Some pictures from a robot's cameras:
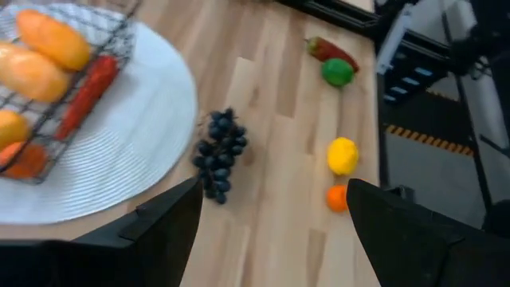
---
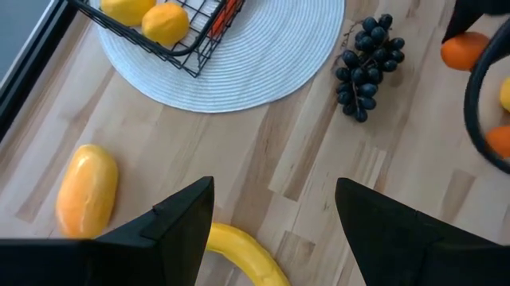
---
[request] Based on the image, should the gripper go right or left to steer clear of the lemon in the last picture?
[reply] Right.
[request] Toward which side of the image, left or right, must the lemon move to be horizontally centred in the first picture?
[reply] Left.
